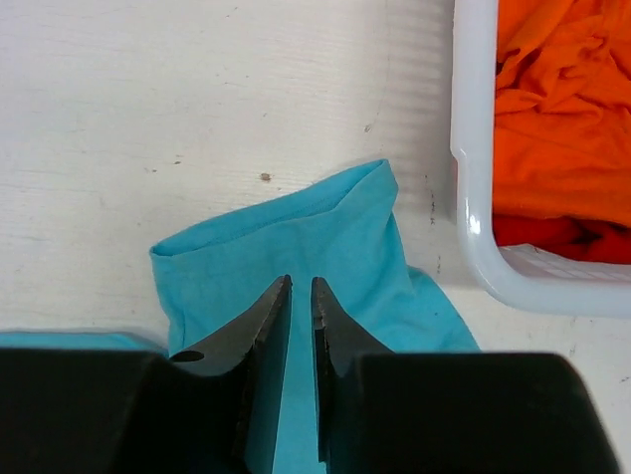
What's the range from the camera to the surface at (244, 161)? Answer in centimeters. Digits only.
24.9
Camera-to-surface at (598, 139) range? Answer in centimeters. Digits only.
22.5
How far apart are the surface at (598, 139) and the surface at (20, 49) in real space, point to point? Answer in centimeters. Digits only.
34.9
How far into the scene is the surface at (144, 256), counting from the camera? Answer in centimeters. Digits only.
24.5
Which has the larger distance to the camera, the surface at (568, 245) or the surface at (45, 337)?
surface at (45, 337)
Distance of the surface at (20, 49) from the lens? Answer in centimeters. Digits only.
23.7
